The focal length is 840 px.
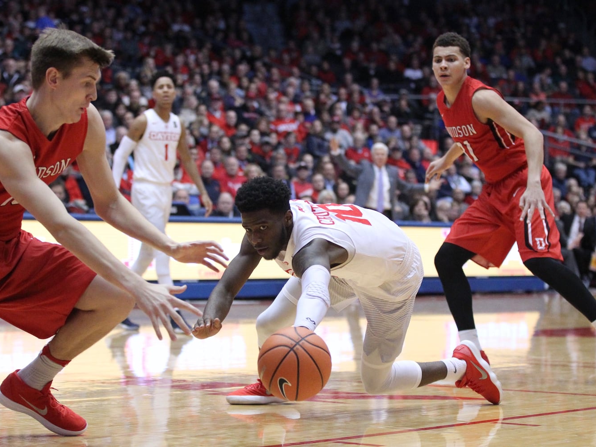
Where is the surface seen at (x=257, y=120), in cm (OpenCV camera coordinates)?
(-70, -178, 1439)

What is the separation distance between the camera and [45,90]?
3410 millimetres

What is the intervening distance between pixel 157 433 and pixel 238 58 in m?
14.1

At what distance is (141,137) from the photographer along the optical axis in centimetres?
819

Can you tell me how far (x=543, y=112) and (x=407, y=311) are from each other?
15767 mm

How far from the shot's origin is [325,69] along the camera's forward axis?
61.2 ft

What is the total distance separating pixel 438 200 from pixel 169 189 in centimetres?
710

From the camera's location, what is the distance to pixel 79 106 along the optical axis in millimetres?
3380

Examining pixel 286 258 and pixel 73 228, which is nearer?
pixel 73 228

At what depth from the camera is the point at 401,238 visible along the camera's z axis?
161 inches

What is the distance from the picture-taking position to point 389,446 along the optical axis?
126 inches

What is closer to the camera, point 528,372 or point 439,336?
point 528,372

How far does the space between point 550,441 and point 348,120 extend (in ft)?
44.0

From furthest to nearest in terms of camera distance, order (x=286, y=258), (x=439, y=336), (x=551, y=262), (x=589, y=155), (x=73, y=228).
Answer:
(x=589, y=155)
(x=439, y=336)
(x=551, y=262)
(x=286, y=258)
(x=73, y=228)

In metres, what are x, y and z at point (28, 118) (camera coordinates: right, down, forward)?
(-1.10, -0.43, 3.40)

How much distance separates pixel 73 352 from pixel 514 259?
11.0 m

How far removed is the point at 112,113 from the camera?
496 inches

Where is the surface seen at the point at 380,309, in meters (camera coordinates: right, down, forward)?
(0.41, 0.42, 4.12)

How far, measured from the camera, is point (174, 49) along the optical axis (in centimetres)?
1615

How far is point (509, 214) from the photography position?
520 centimetres

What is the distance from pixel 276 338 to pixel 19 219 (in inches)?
49.8

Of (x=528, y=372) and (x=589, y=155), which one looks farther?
(x=589, y=155)

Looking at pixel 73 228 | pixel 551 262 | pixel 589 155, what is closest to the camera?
pixel 73 228
